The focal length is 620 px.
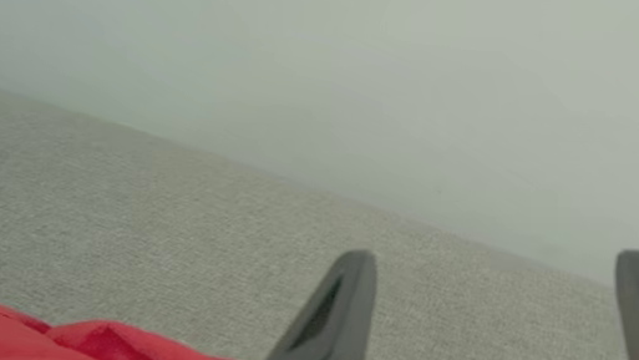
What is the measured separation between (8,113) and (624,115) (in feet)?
1.683

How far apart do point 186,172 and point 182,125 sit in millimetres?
302

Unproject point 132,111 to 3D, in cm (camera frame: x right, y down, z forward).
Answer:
(-20.7, -7.7, 79.9)

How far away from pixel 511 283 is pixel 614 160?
0.234 meters

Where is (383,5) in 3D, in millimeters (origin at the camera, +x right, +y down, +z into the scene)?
(62, -166, 603)

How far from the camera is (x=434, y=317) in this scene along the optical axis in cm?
34.3

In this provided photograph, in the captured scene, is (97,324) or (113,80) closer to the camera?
(97,324)

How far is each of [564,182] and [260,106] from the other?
13.26 inches

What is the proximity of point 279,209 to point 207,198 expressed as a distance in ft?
0.153

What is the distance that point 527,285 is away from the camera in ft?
1.283

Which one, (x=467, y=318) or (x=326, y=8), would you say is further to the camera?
(x=326, y=8)

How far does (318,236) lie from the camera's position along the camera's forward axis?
41.6 centimetres

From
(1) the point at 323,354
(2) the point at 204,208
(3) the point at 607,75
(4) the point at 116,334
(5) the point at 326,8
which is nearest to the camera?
(1) the point at 323,354

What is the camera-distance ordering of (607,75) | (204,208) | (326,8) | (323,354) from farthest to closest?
(326,8), (607,75), (204,208), (323,354)

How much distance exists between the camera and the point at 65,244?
377mm

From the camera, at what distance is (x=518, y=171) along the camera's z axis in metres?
0.593

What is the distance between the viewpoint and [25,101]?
1.946ft

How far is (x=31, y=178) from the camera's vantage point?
0.445 meters

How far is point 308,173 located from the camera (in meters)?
0.713

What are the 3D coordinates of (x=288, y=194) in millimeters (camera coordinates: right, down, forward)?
(-21, 11, 473)

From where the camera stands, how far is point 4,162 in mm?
466

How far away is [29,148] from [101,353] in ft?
0.877

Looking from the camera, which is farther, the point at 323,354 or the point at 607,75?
the point at 607,75
